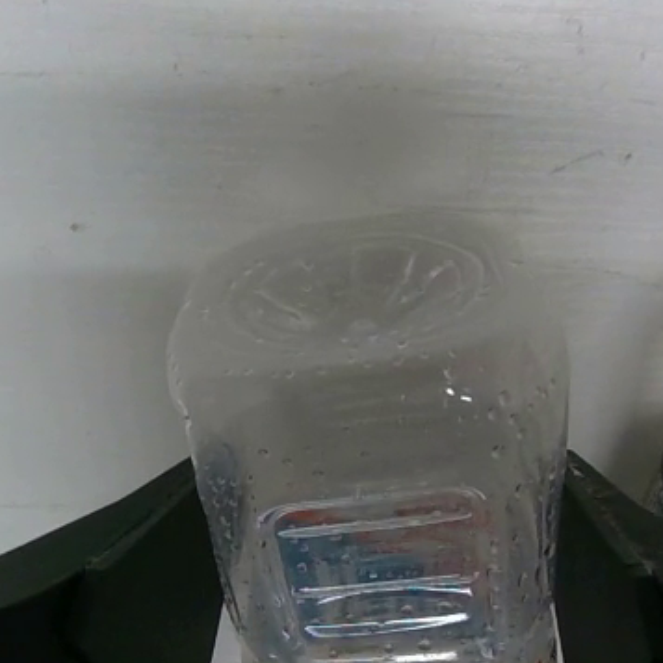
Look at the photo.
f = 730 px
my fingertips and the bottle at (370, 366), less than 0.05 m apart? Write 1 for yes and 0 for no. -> 1
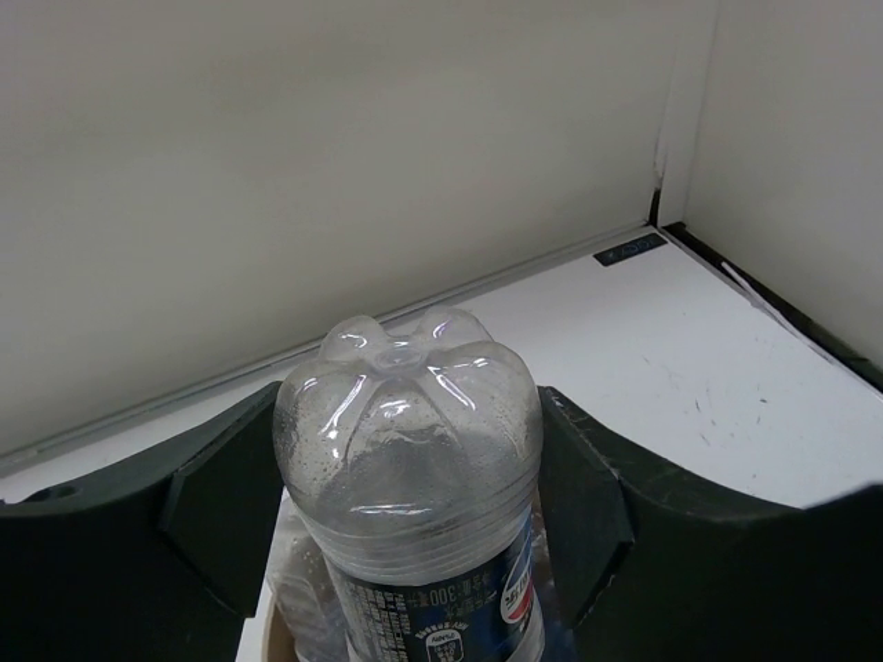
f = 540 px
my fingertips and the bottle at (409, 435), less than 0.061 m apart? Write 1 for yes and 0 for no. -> 1
